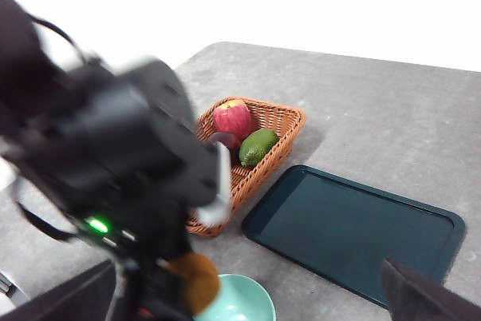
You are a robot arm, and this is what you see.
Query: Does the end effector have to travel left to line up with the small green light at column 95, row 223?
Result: Yes.
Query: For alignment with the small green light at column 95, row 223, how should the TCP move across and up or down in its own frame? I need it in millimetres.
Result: Left 102 mm, then down 39 mm.
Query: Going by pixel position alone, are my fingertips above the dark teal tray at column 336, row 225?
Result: No.
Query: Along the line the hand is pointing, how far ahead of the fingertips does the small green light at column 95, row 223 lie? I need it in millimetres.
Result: Approximately 111 mm.
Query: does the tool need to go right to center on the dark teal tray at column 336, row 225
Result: Yes.
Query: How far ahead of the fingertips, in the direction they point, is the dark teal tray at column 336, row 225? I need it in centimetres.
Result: About 34.3 cm.
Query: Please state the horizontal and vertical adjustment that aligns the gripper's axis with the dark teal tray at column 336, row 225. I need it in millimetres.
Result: Right 123 mm, then down 163 mm.
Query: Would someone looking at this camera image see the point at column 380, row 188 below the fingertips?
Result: No.
